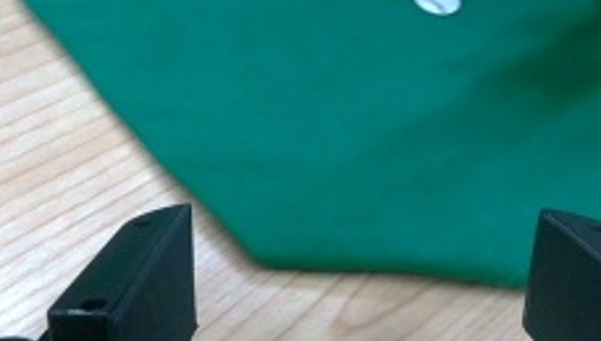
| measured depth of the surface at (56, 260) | 125 mm |
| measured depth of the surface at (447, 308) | 129 mm |
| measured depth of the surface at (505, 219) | 146 mm |
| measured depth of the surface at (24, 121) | 147 mm |
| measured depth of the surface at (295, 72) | 169 mm |
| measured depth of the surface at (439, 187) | 150 mm |
